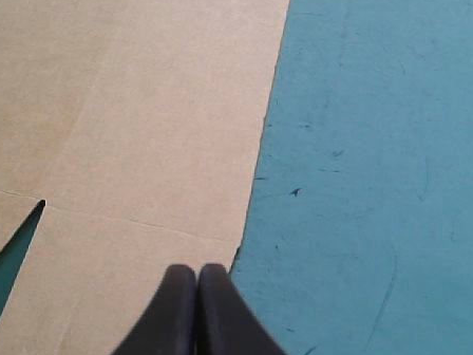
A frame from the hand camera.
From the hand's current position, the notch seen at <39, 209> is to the left.
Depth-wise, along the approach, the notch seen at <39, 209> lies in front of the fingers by five inches.
